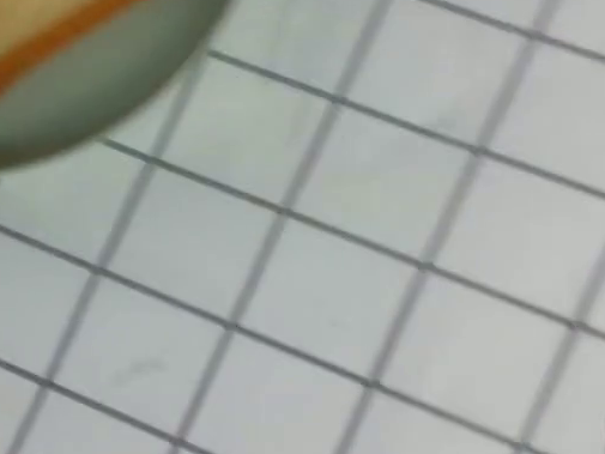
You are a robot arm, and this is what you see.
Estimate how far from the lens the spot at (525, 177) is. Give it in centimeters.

32.8 centimeters.

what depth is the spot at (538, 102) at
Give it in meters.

0.331 meters.

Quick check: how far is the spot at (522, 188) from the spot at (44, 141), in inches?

6.0 inches.

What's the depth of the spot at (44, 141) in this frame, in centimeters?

34.8 centimeters.

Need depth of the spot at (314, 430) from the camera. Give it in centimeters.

32.7 centimeters.

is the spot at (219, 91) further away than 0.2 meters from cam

Yep.

